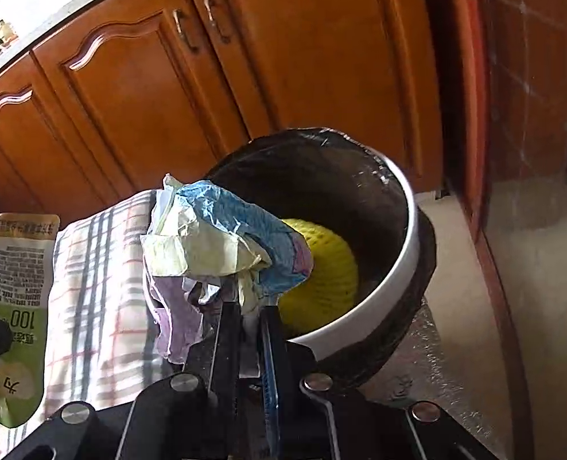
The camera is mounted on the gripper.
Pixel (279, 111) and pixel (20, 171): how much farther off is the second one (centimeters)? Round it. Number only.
18
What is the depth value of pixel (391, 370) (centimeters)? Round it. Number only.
38
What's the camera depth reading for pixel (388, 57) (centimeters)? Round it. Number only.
63
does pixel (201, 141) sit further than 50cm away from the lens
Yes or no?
Yes.
